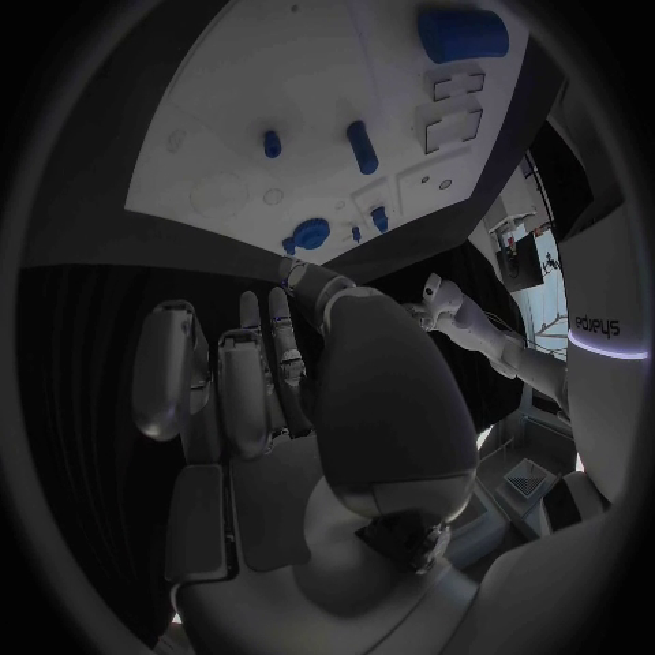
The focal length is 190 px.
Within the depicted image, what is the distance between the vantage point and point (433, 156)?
6.72 inches

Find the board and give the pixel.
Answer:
(232, 130)

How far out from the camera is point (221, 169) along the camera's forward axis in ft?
0.43

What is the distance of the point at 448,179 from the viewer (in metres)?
0.21

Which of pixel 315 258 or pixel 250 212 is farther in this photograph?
pixel 315 258

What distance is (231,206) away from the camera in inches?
7.07

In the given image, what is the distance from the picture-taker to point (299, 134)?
11.7cm

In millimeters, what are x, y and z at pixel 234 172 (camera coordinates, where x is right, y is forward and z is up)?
(-85, 141, 118)

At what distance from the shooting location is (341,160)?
0.510ft

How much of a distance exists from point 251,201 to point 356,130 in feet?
0.43

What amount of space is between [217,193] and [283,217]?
0.10 m

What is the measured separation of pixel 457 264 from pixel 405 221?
1186mm

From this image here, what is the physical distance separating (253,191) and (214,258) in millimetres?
133

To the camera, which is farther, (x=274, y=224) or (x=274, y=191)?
(x=274, y=224)

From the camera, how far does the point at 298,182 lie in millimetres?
176

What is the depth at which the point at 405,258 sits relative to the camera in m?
0.62

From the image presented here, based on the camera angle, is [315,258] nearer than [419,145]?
No

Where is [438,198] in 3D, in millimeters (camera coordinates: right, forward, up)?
(211, 265, 187)
